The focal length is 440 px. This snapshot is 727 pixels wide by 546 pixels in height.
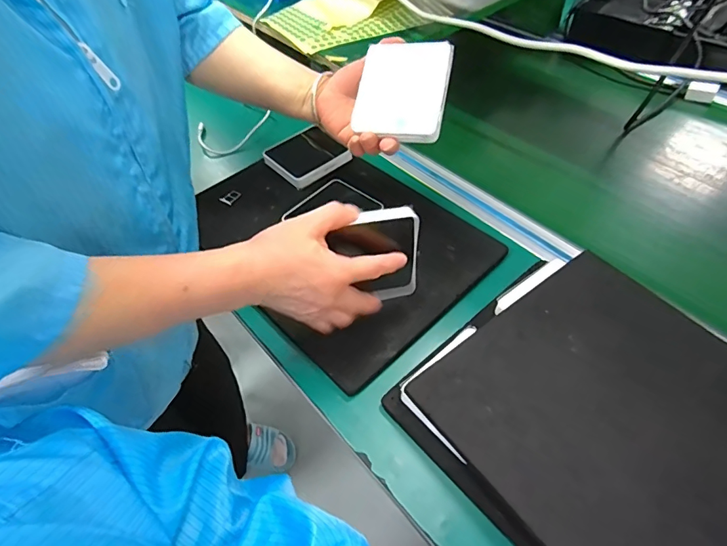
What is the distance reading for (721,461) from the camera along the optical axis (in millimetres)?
329

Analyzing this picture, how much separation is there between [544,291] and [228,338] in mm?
1040

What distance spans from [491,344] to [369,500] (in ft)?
1.896

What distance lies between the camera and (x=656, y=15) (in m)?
0.799

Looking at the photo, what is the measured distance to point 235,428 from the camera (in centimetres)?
94.9

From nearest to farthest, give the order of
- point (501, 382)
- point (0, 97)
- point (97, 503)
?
1. point (97, 503)
2. point (0, 97)
3. point (501, 382)

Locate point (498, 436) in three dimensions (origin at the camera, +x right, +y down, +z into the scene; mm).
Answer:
(104, 126, 344)

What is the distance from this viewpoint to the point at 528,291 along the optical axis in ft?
1.448

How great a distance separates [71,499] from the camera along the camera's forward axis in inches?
8.78

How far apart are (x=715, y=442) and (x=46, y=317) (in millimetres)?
468

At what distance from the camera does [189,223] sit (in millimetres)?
481

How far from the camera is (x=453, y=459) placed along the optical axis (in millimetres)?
357

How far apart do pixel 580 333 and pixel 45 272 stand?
409mm

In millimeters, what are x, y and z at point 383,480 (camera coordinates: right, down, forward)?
(16, 170, 365)

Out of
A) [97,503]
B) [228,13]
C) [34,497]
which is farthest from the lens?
[228,13]

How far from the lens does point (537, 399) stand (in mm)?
360

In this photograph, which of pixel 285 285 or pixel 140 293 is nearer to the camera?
pixel 140 293

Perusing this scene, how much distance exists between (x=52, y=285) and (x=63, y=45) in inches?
6.36

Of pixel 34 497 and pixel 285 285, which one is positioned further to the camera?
pixel 285 285

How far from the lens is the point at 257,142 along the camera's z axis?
0.683 metres

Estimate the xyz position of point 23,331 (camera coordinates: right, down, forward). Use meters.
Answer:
(-0.189, 0.033, 0.248)

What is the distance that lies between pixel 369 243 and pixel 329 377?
0.132 m

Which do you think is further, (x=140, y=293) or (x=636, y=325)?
(x=636, y=325)
